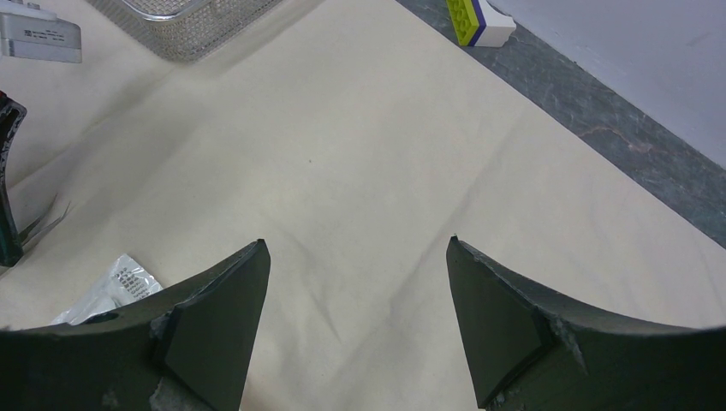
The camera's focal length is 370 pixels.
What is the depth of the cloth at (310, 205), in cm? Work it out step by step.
Physical size ≈ 58.3 cm
Edge pixels: (72, 205), (663, 205)
Size in the image = 663 − 72 = 591 px
Depth = focal length × physical size ÷ size in the image = 370 × 58.3 ÷ 591 = 36.5 cm
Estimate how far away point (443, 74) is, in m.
0.415
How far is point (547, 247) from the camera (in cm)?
36.2
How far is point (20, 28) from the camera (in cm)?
21.2
